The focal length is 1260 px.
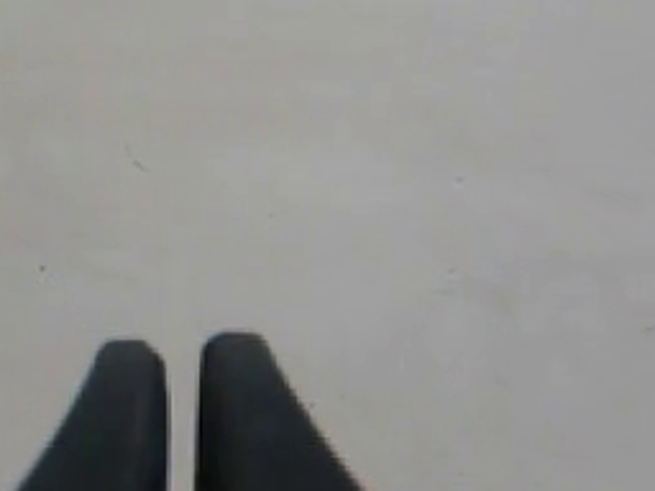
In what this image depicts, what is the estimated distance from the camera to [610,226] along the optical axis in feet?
1.206

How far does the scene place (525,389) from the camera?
32.8cm

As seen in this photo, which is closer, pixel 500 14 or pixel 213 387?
pixel 213 387

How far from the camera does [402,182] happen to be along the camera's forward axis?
1.246 ft

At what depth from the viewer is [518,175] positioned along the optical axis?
15.04 inches

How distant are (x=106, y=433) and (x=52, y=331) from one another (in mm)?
251

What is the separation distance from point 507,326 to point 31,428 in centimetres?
12.5

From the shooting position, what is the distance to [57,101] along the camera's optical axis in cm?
40.9

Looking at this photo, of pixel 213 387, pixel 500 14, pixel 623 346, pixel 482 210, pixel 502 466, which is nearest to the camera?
pixel 213 387

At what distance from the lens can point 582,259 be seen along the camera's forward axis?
0.358 metres

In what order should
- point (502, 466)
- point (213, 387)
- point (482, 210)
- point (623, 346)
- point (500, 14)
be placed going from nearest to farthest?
point (213, 387) < point (502, 466) < point (623, 346) < point (482, 210) < point (500, 14)

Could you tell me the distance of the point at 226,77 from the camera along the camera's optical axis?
0.417 metres

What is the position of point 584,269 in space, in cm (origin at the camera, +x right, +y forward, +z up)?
(6.9, 35.6, -0.6)

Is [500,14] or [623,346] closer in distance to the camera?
[623,346]

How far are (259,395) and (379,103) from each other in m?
0.307

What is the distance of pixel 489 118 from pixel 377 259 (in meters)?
0.070

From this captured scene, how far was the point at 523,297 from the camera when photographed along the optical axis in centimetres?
34.9

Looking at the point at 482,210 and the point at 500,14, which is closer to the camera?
the point at 482,210

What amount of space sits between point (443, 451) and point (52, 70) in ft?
0.633

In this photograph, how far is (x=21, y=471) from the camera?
310mm

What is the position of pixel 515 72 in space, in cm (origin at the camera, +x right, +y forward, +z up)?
(6.1, 41.6, 5.6)

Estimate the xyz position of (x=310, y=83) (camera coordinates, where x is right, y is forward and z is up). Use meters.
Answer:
(-0.005, 0.414, 0.053)

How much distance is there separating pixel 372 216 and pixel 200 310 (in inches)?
2.35
